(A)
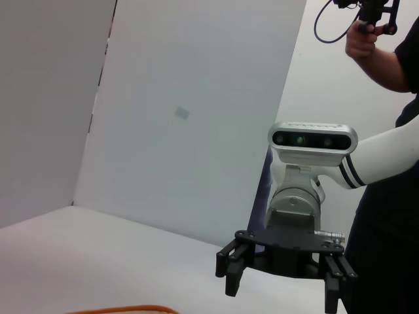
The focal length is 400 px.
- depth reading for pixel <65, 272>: 577 millimeters.
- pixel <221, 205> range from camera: 876 millimeters.
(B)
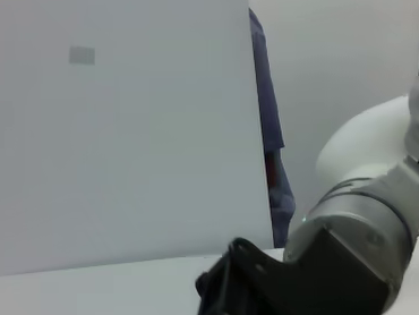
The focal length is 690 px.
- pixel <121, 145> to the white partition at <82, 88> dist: 84 millimeters.
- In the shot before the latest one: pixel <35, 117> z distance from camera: 691 millimeters.
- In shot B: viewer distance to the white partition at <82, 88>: 814 millimeters.
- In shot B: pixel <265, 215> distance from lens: 864 millimeters.
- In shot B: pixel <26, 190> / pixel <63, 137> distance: 83 millimeters.
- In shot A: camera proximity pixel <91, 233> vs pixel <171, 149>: Pixel <91, 233>.
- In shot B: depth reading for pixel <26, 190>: 840 millimeters.
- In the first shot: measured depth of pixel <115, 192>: 902 millimeters.
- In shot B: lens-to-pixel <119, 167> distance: 839 millimeters.
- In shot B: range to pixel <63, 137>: 827 millimeters.
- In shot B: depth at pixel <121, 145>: 833 millimeters.
